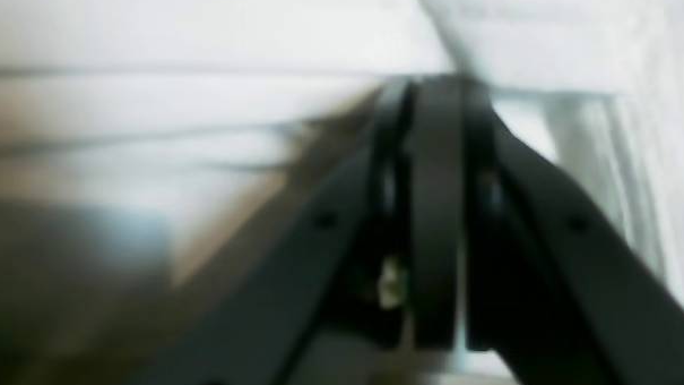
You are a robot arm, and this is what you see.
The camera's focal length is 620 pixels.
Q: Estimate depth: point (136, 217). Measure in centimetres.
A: 12.9
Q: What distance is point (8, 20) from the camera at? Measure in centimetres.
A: 11.7
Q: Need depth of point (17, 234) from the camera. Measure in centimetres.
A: 12.5
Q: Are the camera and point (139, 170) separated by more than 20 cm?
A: No.
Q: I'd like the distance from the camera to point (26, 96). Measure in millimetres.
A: 120
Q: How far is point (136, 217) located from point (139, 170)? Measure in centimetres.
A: 1.0
